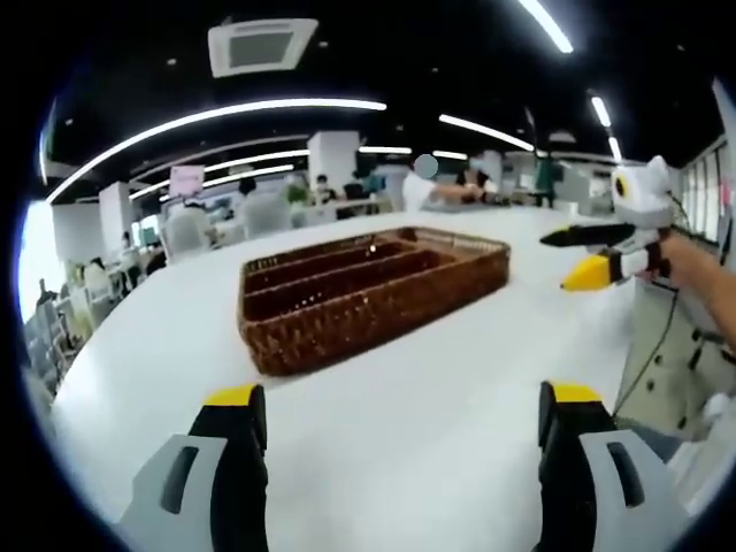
the depth at pixel <267, 171>?
3.8 m.
